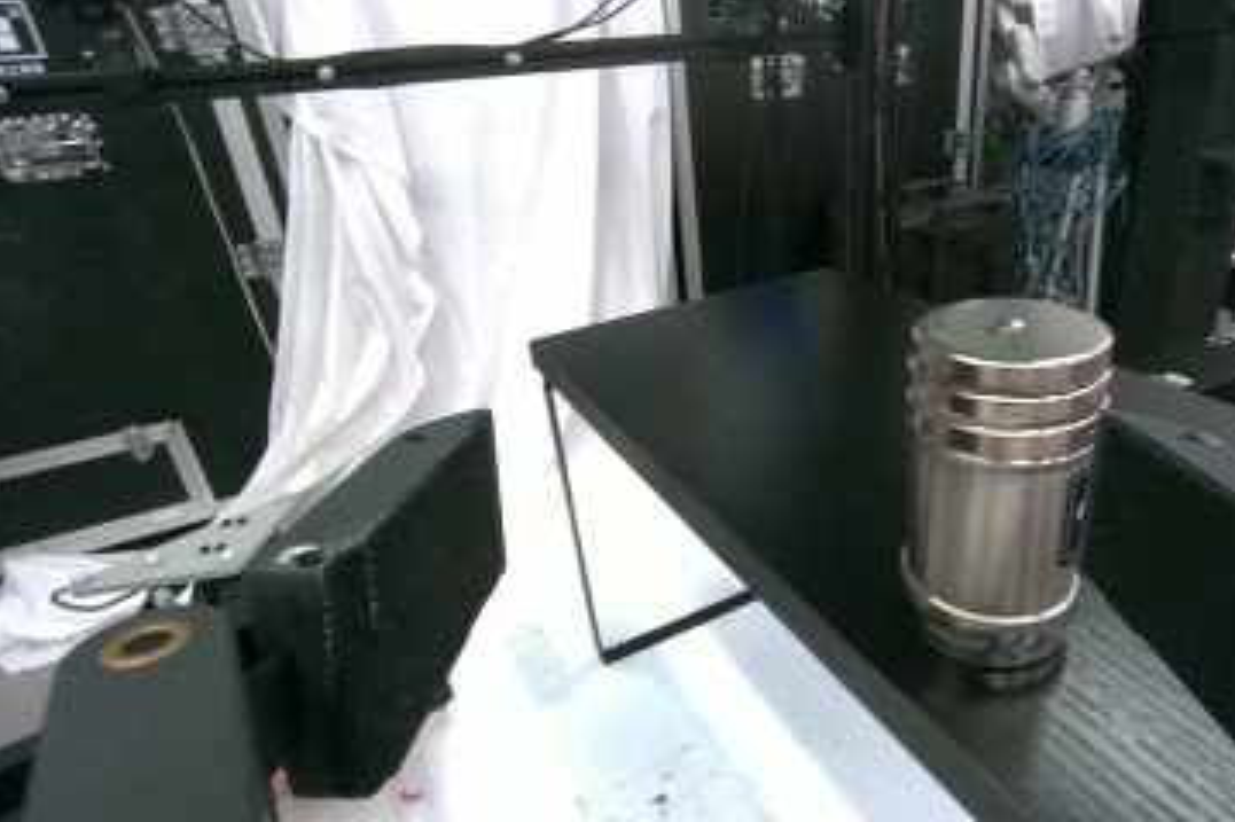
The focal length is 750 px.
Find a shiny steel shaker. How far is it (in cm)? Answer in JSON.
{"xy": [1013, 355], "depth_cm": 14.8}
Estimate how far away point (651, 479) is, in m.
0.285
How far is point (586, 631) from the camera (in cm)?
51.1
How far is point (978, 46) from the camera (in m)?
2.386
